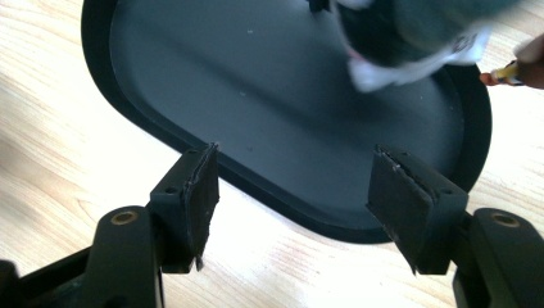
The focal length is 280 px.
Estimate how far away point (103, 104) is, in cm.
23.7
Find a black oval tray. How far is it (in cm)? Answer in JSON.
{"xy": [220, 71], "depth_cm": 21.8}
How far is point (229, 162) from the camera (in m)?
0.222
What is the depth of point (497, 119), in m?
0.197
